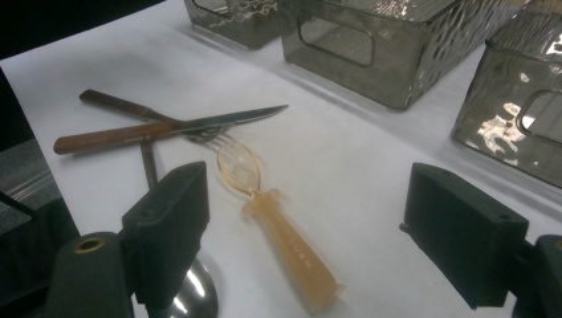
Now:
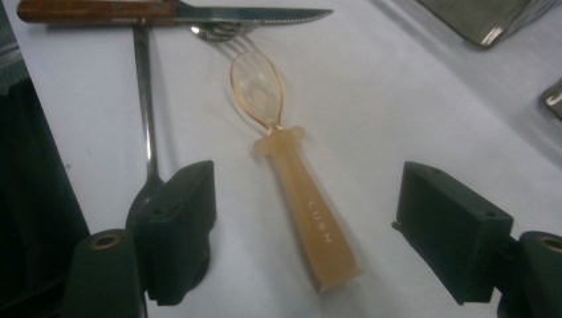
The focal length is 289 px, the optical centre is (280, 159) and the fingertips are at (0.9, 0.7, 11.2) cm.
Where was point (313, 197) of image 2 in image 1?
[292, 237]
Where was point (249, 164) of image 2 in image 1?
[241, 226]
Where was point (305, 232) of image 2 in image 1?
[290, 265]
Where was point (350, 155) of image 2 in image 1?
[319, 203]
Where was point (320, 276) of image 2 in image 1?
[307, 298]
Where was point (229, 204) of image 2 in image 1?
[230, 260]
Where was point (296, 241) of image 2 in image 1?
[286, 277]
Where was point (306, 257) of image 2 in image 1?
[295, 286]
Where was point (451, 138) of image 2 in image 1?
[394, 176]
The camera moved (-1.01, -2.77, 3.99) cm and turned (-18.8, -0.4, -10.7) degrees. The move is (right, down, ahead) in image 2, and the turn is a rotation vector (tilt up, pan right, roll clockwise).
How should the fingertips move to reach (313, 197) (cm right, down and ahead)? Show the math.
Same point in image 1: (292, 237)
Lens distortion: small
Corrected for the turn = (292, 237) rotated by (18.8, 0.4, 10.7) degrees = (288, 142)
Shift in y = 142 - 197 = -55 px
Pixels from centre = 142 - 159 = -17 px
Depth = (focal length * move down - pixels from centre * move ahead) / shift = (289 * (-2.77) - (-17) * 3.99) / (-55) = (-800.53 - (-67.83)) / (-55) = -732.7 / (-55) = 13.3 cm
Right of the camera = (x - centre x) * depth / focal length = (313 - 280) * 13.3 / 289 = 1.5 cm
Down from the camera = (y - centre y) * depth / focal length = (197 - 159) * 13.3 / 289 = 1.7 cm
From the fingertips = (right, down, depth) - fingertips = (1.5, 1.7, 13.3) - (0.9, 0.7, 11.2) = (0.6, 1.0, 2.1) cm
Between the fingers? no
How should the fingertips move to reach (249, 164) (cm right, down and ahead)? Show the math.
Same point in image 1: (241, 226)
Lens distortion: small
Corrected for the turn = (241, 226) rotated by (18.8, 0.4, 10.7) degrees = (241, 122)
Shift in y = 122 - 164 = -42 px
Pixels from centre = 122 - 159 = -37 px
Depth = (focal length * move down - pixels from centre * move ahead) / shift = (289 * (-2.77) - (-37) * 3.99) / (-42) = (-800.53 - (-147.63)) / (-42) = -652.9 / (-42) = 15.5 cm
Right of the camera = (x - centre x) * depth / focal length = (249 - 280) * 15.5 / 289 = -1.7 cm
Down from the camera = (y - centre y) * depth / focal length = (164 - 159) * 15.5 / 289 = 0.3 cm
From the fingertips = (right, down, depth) - fingertips = (-1.7, 0.3, 15.5) - (0.9, 0.7, 11.2) = (-2.6, -0.4, 4.3) cm
Between the fingers? no
